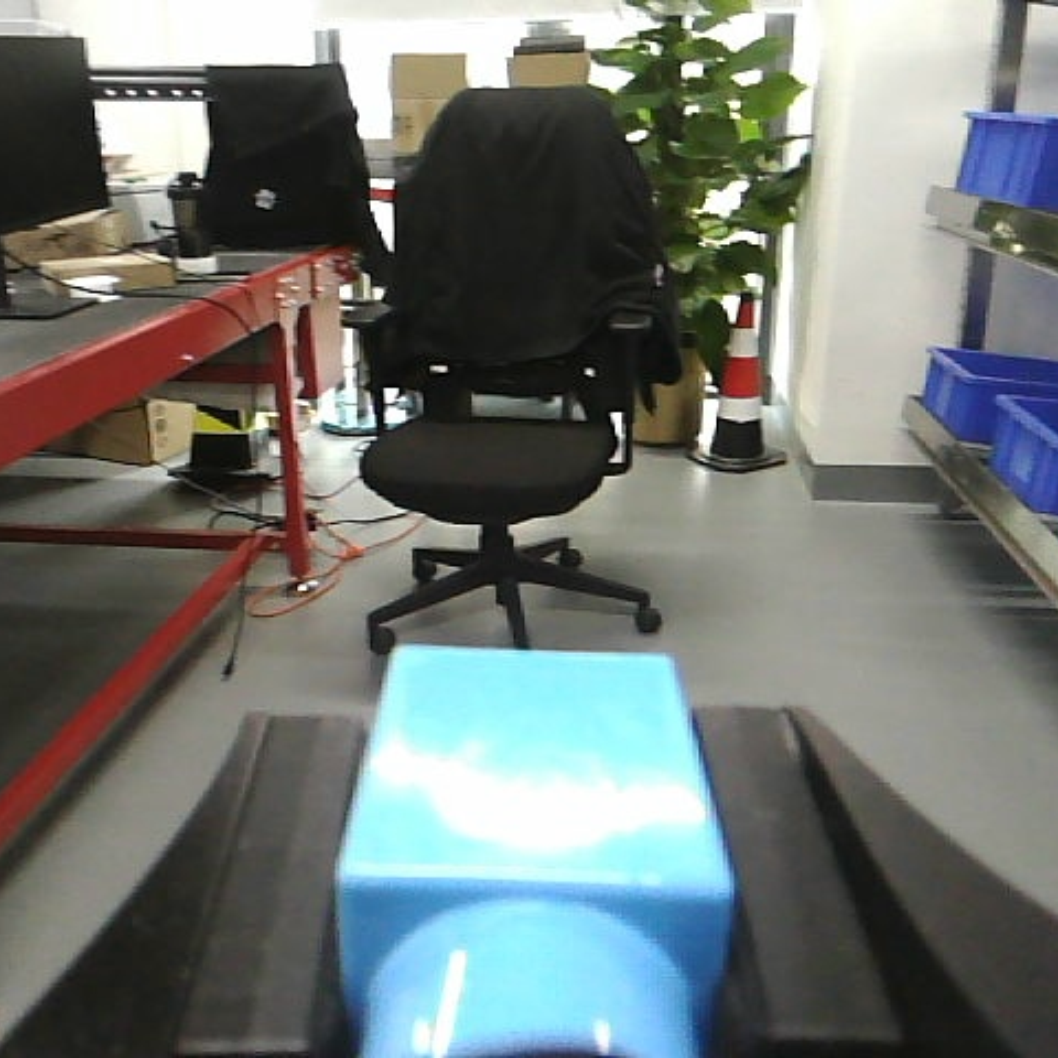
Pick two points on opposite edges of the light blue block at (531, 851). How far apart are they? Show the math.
Real span ≈ 3.0 cm
Edge pixels: (340, 851), (730, 851)
Span in the image = 730 - 340 = 390 px
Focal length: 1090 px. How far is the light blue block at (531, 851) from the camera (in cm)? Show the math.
Depth = focal length × real span / span in the image = 1090 × 3.0 / 390 = 8.4 cm
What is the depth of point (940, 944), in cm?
7.0
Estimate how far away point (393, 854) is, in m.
0.080
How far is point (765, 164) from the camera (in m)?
3.191
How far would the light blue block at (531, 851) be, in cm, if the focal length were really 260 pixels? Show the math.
Depth = focal length × real span / span in the image = 260 × 3.0 / 390 = 2.0 cm
